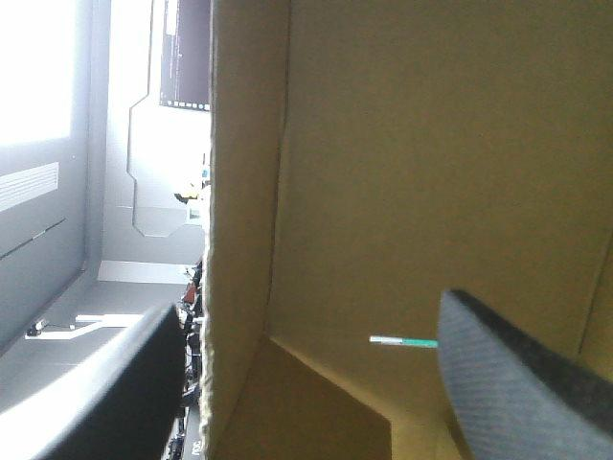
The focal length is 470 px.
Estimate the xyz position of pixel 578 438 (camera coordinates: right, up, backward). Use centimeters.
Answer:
(3.6, -3.0, -6.2)

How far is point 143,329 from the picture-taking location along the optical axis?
0.099 meters

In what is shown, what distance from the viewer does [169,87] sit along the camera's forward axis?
5.661 metres

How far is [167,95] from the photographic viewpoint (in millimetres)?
5669

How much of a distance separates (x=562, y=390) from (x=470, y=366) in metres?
0.027

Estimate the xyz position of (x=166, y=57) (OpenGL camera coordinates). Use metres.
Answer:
(-1.597, 1.750, -5.577)

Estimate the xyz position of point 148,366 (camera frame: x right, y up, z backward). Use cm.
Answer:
(-3.1, -3.3, -9.7)

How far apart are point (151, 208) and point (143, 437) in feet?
19.868

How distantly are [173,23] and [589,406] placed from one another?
19.773 ft

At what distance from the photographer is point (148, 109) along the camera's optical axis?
18.566 feet

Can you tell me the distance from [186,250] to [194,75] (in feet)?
6.922

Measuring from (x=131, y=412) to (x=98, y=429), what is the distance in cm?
1.4

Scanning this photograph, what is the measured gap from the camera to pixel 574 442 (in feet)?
0.207

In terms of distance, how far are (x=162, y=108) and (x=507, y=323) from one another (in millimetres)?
5965

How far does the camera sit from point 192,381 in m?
2.203

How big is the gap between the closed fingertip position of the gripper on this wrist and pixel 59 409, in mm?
61

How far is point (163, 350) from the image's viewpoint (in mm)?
105

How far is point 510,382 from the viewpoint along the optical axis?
0.082 m

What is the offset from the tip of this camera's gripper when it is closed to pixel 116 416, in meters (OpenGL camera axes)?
(-0.034, -0.005, 0.038)

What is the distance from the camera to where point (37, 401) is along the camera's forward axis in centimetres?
7.6
